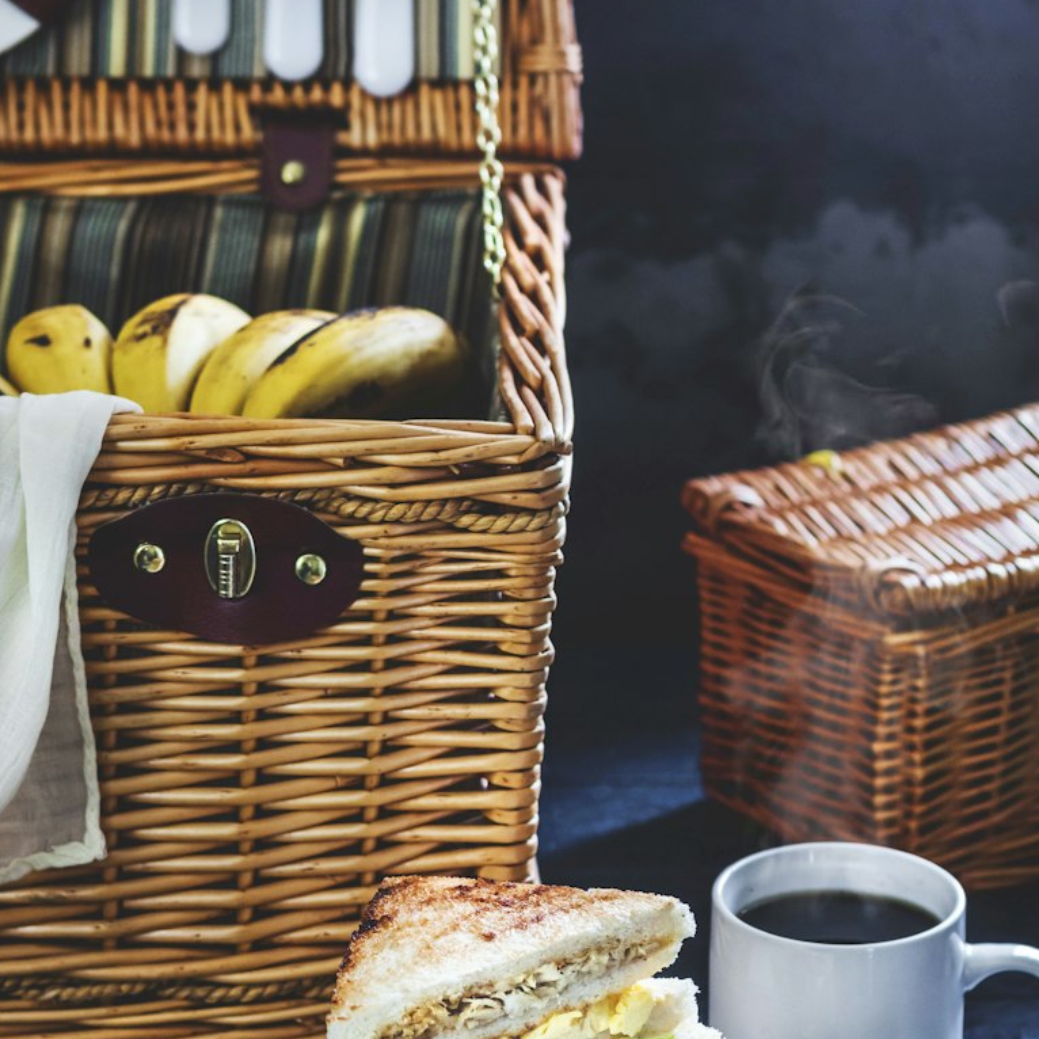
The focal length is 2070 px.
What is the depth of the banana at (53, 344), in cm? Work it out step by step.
Edge pixels: (5, 349), (112, 349)
Physical size: about 6.7 cm
Size in the image = 112 - 5 = 107 px
Distance from the camera = focal length * physical size / size in the image = 2070 * 6.7 / 107 = 129.6 cm
